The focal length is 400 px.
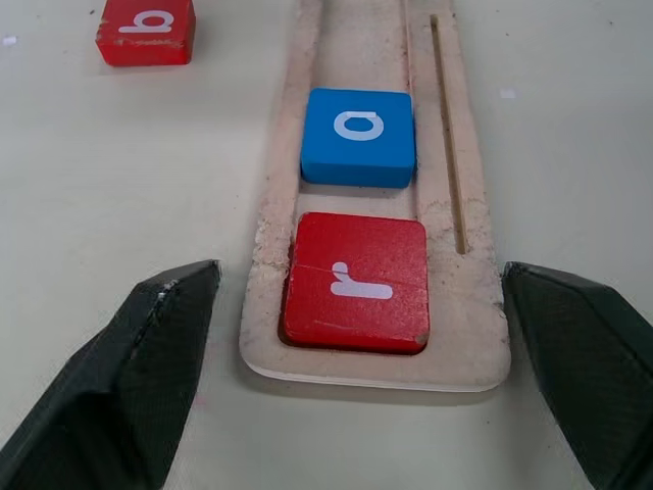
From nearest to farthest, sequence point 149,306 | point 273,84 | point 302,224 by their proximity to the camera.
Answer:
1. point 149,306
2. point 302,224
3. point 273,84

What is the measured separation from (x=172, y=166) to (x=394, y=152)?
64 millimetres

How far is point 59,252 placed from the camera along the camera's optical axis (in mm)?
104

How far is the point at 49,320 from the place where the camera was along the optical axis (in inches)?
3.74

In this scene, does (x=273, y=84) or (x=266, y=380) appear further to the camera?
(x=273, y=84)

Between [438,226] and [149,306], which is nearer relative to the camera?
[149,306]

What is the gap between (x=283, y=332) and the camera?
87mm

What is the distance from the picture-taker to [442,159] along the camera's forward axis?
0.112 metres

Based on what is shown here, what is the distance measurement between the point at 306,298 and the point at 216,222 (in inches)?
1.51

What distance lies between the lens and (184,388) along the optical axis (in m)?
0.081

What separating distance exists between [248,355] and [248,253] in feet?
0.094

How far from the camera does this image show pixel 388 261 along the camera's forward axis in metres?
0.091

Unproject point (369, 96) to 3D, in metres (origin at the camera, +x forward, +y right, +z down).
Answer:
(0.118, 0.013, -0.044)

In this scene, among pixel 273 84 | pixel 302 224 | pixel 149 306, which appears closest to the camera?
pixel 149 306

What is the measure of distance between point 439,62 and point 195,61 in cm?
8.4

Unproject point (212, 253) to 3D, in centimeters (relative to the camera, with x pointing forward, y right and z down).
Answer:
(10.4, -2.9, 0.2)

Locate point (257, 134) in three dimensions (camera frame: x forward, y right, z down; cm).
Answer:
(12.4, -2.1, -3.5)

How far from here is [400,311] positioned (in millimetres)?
85

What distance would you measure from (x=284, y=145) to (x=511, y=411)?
87 millimetres

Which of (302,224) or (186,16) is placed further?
(186,16)

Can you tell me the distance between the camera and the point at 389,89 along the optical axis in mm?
130

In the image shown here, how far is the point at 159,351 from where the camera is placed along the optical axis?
70 millimetres
